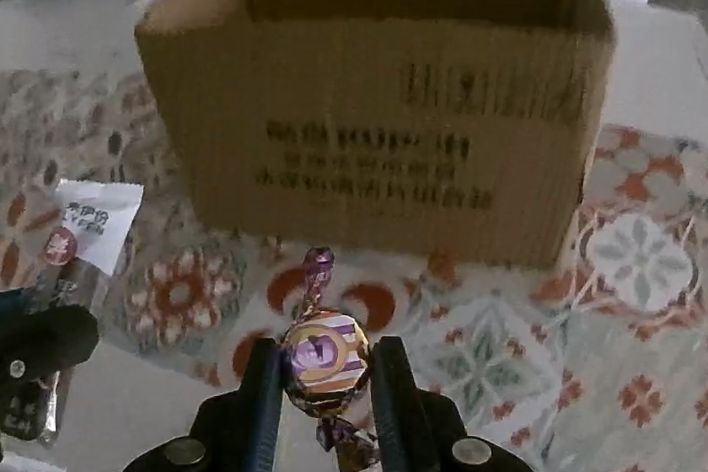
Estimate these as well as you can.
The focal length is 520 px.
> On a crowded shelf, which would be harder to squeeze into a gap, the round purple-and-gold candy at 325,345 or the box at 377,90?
the box
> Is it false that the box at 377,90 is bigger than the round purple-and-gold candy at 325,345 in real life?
no
